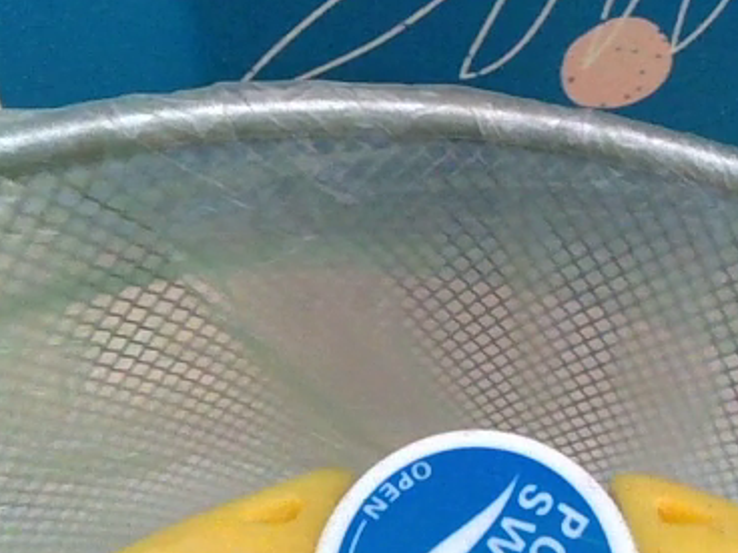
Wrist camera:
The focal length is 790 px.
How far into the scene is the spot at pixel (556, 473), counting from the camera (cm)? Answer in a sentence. The camera depth at the spot at pixel (556, 473) is 6.7 centimeters.
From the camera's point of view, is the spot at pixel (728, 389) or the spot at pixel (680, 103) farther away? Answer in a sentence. Ranking the spot at pixel (680, 103) and the spot at pixel (728, 389) by depth, the farther comes out as the spot at pixel (680, 103).
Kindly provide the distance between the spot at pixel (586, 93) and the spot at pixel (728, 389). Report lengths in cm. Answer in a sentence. The direct distance between the spot at pixel (586, 93) and the spot at pixel (728, 389) works out to 14.0 centimeters.
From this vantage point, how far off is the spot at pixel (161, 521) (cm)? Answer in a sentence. Seen from the camera, the spot at pixel (161, 521) lies at a depth of 16.3 centimeters.
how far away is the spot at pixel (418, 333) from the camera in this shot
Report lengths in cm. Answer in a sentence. Measured from the camera, the spot at pixel (418, 333) is 14.4 centimeters away.
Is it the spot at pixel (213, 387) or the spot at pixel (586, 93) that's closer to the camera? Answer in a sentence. Depth-wise, of the spot at pixel (213, 387) and the spot at pixel (586, 93), the nearer is the spot at pixel (213, 387).
